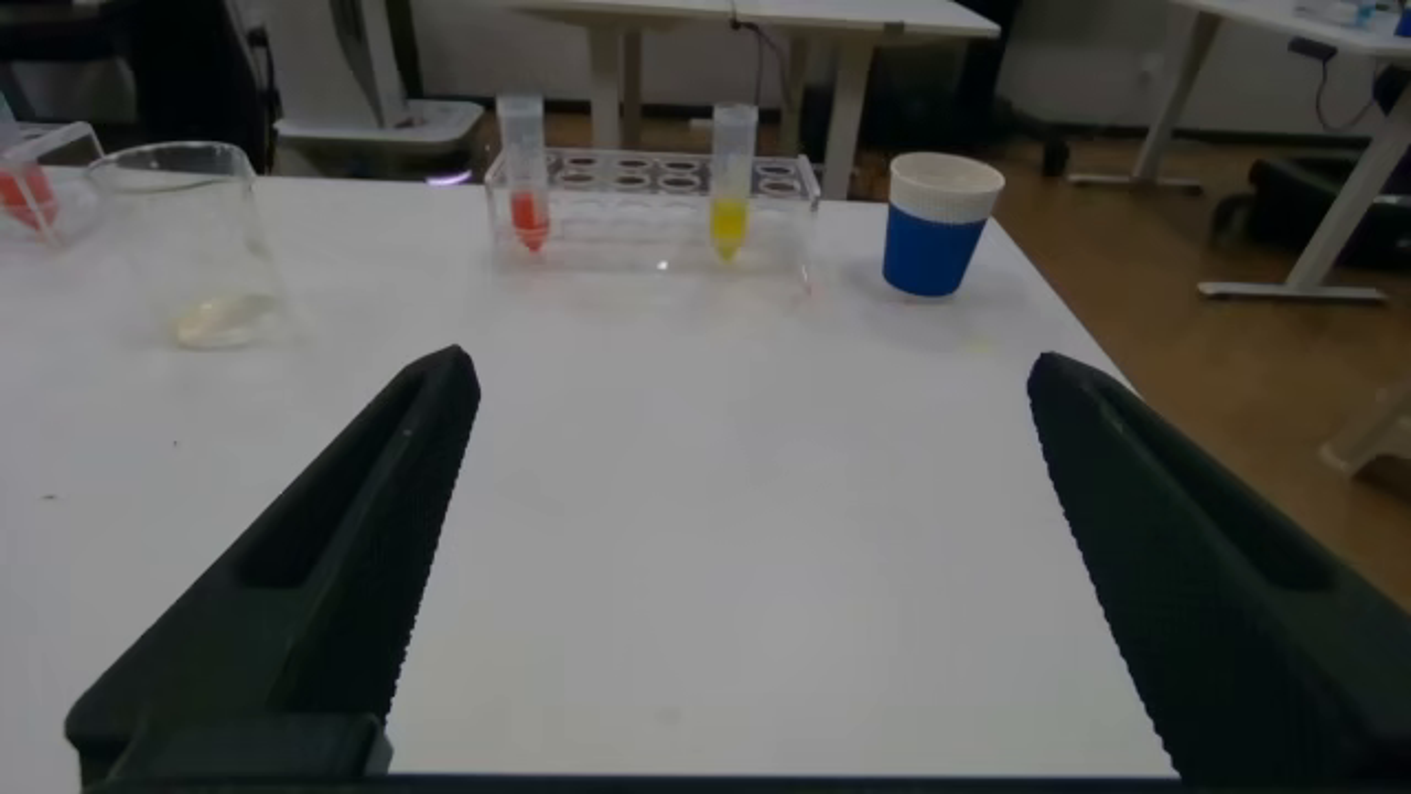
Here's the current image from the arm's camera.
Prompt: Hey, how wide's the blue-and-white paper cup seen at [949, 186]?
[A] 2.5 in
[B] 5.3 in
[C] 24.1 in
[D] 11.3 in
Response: A

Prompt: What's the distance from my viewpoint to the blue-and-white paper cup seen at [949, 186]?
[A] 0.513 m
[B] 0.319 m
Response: A

